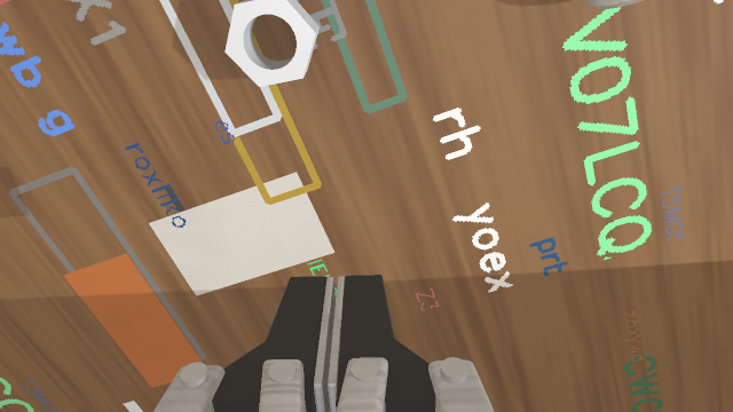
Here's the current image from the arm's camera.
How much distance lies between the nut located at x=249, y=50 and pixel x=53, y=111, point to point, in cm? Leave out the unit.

8.0

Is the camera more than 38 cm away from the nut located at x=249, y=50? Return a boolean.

False

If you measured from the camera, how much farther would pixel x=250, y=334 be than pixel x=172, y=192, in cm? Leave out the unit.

3.3

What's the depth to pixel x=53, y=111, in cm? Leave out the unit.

18.3

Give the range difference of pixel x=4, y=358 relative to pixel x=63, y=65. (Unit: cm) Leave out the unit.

6.4

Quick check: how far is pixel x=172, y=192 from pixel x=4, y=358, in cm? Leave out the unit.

13.0

